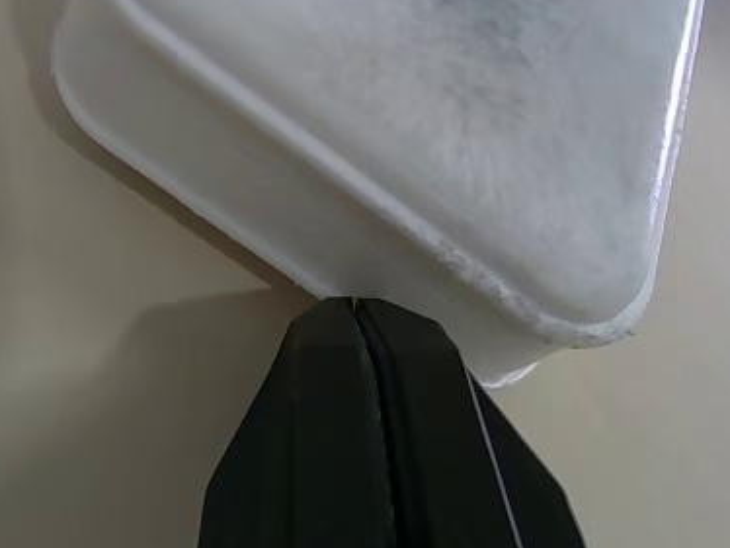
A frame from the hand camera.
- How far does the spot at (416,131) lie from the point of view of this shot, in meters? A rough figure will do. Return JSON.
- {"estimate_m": 0.09}
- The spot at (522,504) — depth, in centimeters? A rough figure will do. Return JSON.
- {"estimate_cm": 6}
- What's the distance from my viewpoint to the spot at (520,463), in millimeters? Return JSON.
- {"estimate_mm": 67}
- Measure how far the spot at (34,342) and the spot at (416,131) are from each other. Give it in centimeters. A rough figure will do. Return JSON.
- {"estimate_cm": 5}
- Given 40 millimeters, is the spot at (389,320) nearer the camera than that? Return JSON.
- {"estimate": false}
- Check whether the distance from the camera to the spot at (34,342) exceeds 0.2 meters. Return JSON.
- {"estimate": false}
